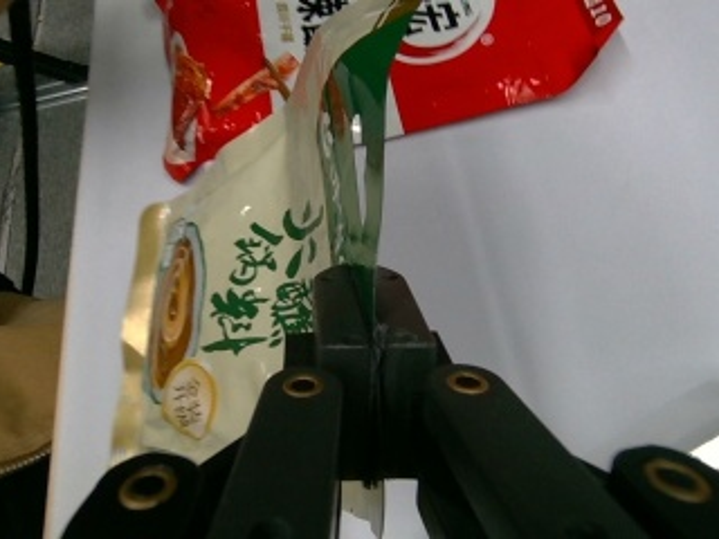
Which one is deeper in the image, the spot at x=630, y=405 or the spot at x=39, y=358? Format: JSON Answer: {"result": "spot at x=39, y=358"}
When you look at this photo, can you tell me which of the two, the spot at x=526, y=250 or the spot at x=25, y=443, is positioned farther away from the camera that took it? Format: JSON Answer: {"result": "spot at x=25, y=443"}
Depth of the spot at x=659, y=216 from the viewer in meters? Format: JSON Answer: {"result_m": 0.200}
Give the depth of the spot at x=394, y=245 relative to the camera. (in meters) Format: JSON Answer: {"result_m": 0.208}
